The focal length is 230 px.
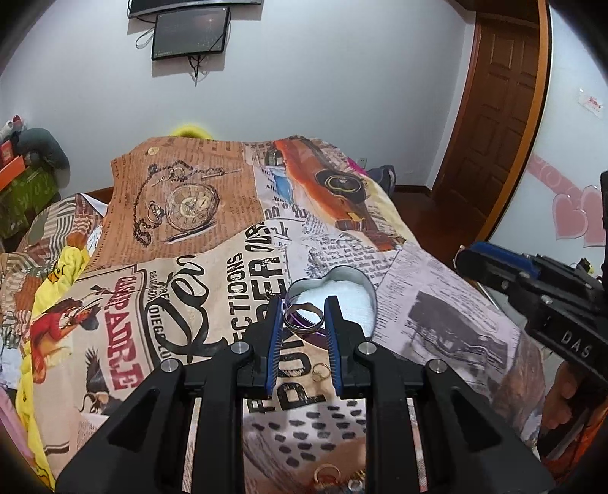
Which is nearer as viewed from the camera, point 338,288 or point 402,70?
point 338,288

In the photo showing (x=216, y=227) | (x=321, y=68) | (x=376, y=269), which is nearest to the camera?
(x=376, y=269)

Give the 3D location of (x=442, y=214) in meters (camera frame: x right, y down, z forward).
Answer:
(1.239, -0.270, 1.837)

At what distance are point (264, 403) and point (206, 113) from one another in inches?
54.42

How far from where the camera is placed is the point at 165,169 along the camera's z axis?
0.477 meters

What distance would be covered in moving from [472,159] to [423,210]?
65.5cm

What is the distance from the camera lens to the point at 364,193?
2.197ft

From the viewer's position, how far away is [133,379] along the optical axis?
159mm

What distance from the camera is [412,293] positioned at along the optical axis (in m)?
0.290

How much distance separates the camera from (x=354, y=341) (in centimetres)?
8.4

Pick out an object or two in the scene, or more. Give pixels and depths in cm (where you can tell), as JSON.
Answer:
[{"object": "wooden door", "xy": [494, 125]}, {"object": "printed bedspread", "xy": [182, 342], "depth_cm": 21.6}, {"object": "purple heart-shaped box", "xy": [355, 300], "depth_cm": 24.6}, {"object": "small gold ring", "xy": [322, 372]}, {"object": "plain silver ring", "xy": [304, 330]}]

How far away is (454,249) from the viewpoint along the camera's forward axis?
148.3 centimetres

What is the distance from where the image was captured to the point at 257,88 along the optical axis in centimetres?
109.7

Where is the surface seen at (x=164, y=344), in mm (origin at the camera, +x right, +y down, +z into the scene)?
(-155, 109, 208)

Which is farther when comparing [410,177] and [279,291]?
[410,177]

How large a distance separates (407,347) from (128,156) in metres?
0.712

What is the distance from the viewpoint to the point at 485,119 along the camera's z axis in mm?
1239

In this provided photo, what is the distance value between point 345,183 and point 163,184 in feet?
1.638
